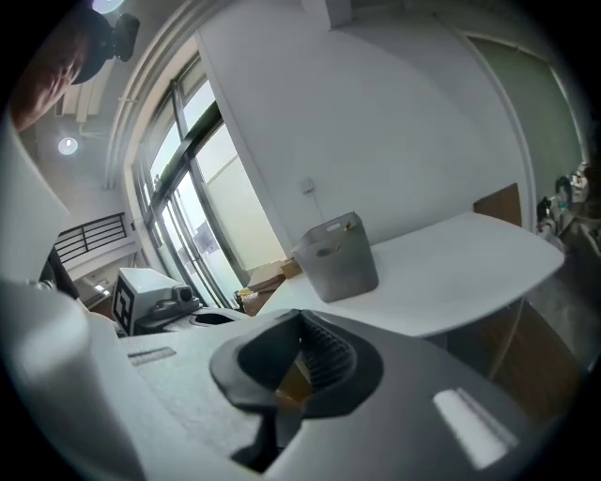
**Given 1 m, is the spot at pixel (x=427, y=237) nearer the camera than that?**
Yes.

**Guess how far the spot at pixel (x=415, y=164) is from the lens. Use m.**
I'd say 0.689 m.

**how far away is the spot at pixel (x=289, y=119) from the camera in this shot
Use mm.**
834 mm, roughly.

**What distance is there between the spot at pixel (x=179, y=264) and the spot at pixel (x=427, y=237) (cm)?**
Best guess: 375.4 cm.

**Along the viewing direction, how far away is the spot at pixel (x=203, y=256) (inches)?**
The camera is 82.6 in from the spot at pixel (x=203, y=256).

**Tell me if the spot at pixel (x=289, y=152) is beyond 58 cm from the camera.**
Yes.

